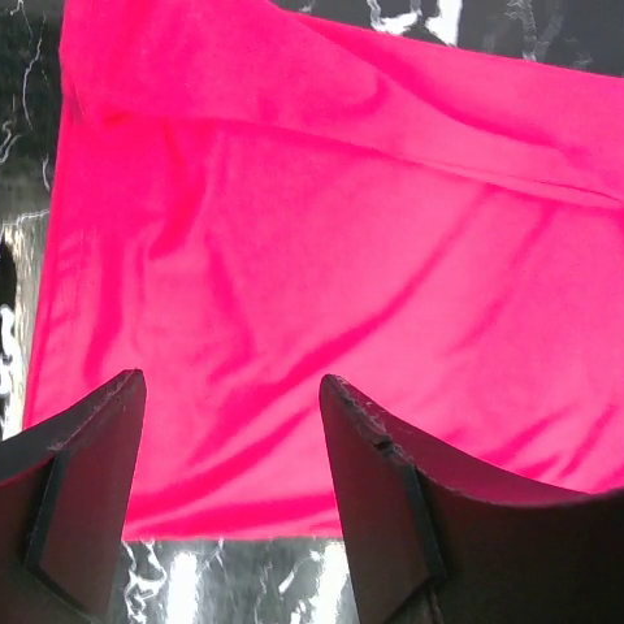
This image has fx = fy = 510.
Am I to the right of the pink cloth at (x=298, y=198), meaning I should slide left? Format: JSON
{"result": false}

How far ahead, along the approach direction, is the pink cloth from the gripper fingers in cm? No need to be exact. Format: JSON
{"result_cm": 17}

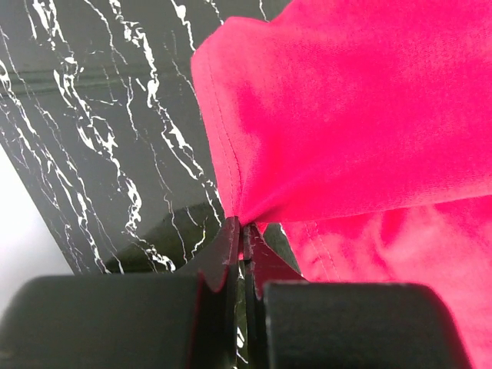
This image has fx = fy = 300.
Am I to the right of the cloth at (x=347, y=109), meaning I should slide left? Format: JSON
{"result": false}

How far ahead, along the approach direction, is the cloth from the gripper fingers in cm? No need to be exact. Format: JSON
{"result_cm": 3}

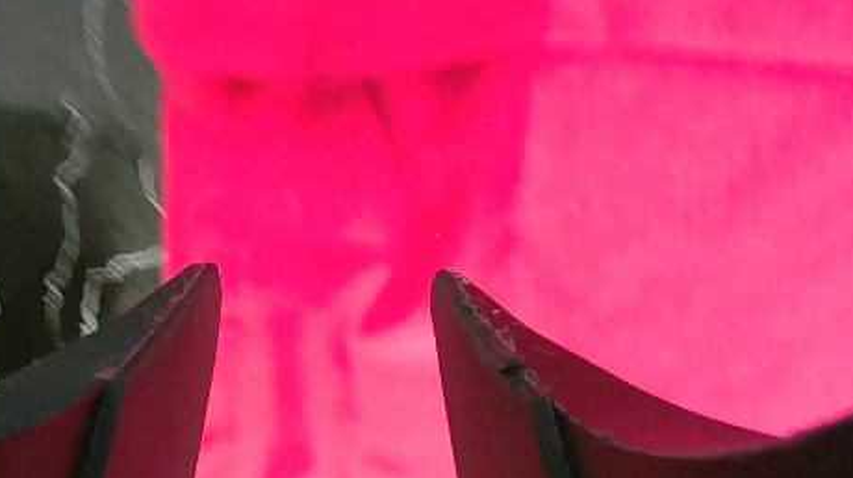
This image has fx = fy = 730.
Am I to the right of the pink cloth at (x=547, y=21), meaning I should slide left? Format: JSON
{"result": false}

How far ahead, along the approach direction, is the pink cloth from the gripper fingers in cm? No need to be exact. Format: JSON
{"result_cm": 6}

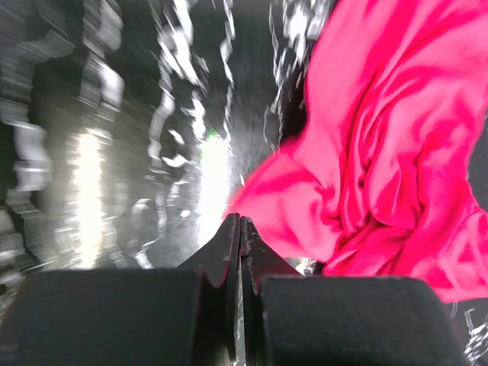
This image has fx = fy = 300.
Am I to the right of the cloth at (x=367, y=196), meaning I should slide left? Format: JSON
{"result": false}

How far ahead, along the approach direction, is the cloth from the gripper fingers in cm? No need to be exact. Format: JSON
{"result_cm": 10}

